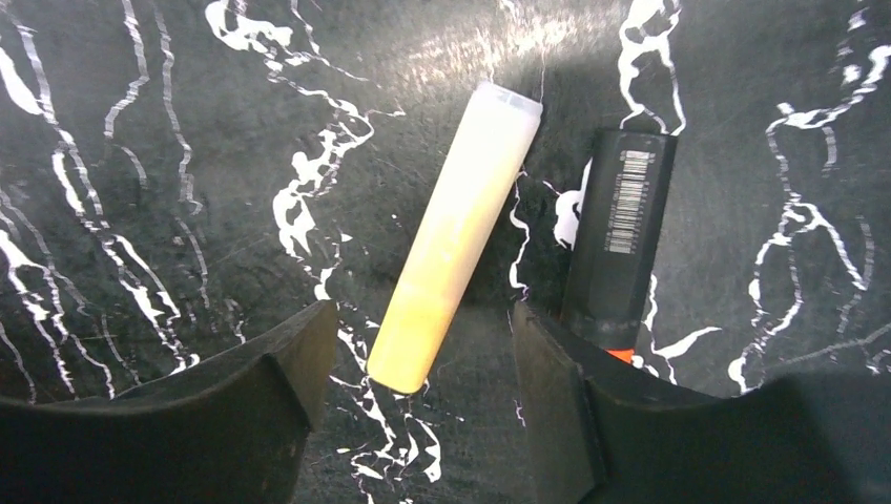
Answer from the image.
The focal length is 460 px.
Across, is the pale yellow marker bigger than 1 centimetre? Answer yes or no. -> Yes.
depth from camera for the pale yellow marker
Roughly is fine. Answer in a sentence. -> The camera is 14 centimetres from the pale yellow marker.
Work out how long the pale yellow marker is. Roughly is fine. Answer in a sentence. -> It's 11 centimetres long.
